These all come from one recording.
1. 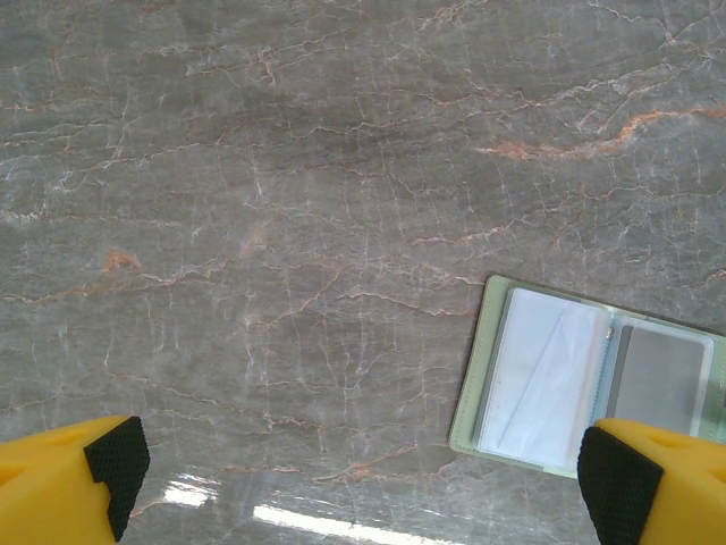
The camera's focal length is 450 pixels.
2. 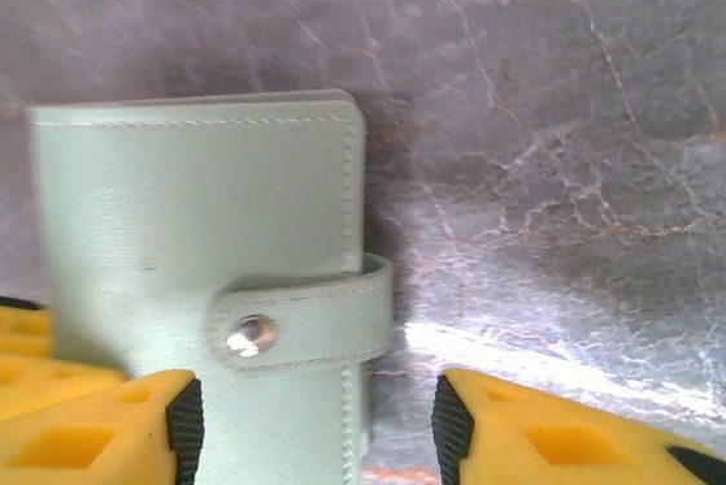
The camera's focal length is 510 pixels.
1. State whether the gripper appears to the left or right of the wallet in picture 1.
Left
